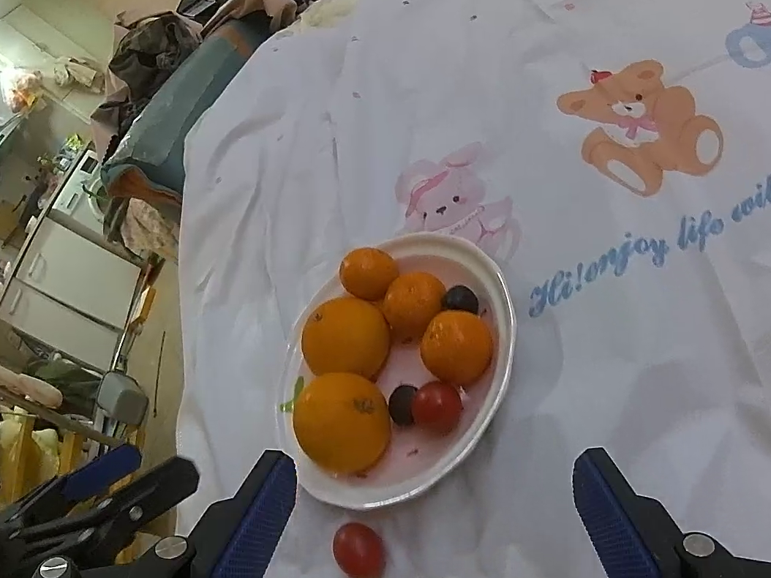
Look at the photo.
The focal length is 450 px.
To grasp the orange at <340, 411>, the gripper must open about 6.1 cm.
